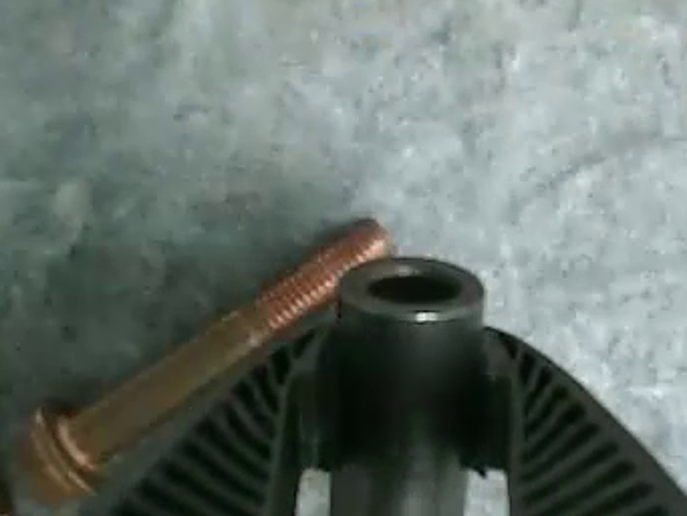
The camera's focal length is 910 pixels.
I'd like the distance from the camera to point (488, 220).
0.167 meters
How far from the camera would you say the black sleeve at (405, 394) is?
0.115 meters
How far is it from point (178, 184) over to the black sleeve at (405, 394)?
0.080 meters
